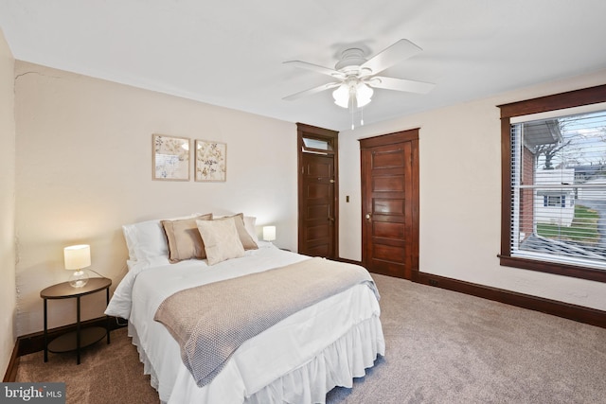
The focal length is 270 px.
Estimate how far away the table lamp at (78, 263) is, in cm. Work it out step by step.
Opposite edges: (76, 244), (79, 287)
True span ≈ 36.2 cm
Span in the image = √((79 - 76)² + (287 - 244)²) = 43 px
Distance = focal length × true span / span in the image = 270 × 36.2 / 43 = 227.3 cm
